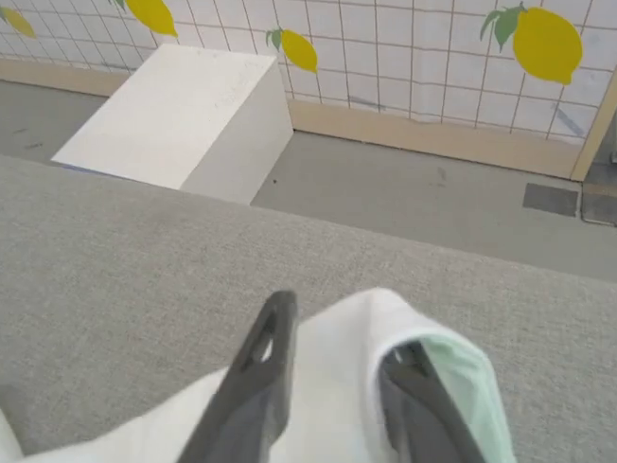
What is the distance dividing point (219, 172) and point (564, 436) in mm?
551

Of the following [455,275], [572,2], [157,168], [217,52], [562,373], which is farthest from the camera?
[217,52]

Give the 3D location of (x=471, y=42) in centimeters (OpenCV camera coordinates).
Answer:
(19.5, -22.6, 56.5)

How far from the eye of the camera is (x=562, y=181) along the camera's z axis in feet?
2.15

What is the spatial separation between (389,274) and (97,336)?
12.7 cm

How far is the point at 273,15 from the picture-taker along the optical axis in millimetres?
654

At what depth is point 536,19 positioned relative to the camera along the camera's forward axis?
51.7 centimetres

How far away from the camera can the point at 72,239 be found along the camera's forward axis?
0.24 meters

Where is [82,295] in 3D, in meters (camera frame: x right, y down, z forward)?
(-0.102, 0.029, 0.209)

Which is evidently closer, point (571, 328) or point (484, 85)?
point (571, 328)

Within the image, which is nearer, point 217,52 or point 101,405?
point 101,405

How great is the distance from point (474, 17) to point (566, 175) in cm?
26.2

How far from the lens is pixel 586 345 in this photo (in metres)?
0.17

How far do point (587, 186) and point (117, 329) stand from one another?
65.4 centimetres

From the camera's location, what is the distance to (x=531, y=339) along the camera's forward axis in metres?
0.17

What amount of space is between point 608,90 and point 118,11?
2.338 ft

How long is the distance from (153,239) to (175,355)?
0.07 meters

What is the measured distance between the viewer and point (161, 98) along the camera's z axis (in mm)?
686

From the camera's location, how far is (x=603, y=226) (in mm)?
599

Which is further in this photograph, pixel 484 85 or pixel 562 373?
pixel 484 85

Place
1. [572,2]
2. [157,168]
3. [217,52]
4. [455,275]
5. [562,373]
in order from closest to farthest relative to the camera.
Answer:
[562,373], [455,275], [572,2], [157,168], [217,52]

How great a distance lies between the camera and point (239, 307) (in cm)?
19.4

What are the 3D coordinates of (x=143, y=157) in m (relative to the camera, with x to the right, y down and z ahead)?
(-0.214, -0.095, 0.612)
